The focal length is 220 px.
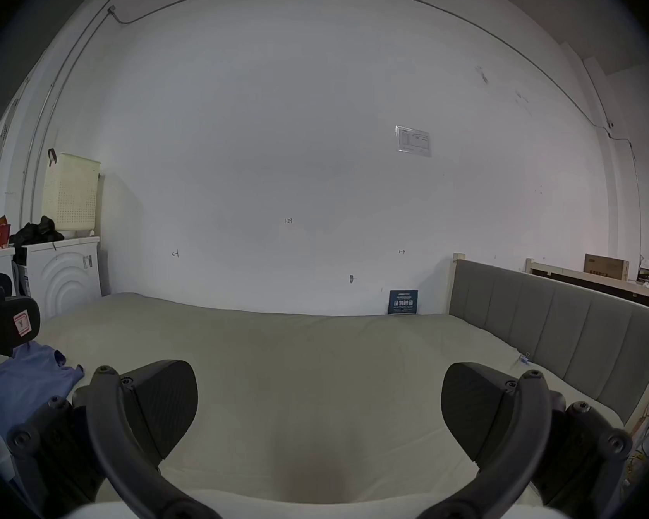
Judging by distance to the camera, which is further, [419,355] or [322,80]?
[322,80]

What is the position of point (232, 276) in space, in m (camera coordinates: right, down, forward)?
(-0.478, 0.092, 1.086)

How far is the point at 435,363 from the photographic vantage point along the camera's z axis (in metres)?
0.624

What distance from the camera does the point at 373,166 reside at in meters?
1.080

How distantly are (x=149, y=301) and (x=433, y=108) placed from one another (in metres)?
2.043

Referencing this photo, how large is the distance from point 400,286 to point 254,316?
78.6 centimetres

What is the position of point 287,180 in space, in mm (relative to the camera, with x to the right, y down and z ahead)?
(-184, -400, 1055)

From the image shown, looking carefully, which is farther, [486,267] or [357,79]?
[357,79]

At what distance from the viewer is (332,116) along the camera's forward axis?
1029 millimetres

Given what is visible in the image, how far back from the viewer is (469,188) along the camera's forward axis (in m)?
1.135

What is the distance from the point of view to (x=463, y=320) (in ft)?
3.133

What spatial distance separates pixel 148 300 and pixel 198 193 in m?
0.671

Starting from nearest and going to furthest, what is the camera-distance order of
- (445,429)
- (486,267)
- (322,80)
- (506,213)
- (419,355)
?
(445,429) → (419,355) → (486,267) → (322,80) → (506,213)

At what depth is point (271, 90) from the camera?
980 mm

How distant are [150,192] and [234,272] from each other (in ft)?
2.368

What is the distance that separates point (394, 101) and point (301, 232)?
37.63 inches

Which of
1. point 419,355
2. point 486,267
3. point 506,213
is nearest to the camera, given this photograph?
point 419,355

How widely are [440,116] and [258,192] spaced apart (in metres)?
1.206

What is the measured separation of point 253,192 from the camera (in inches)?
41.27

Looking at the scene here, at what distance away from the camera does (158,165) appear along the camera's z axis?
977 mm

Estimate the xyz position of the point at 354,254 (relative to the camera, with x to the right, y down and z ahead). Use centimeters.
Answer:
(15.2, -2.6, 112.4)

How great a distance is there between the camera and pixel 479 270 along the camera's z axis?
2.931ft

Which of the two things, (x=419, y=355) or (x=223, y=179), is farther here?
(x=223, y=179)
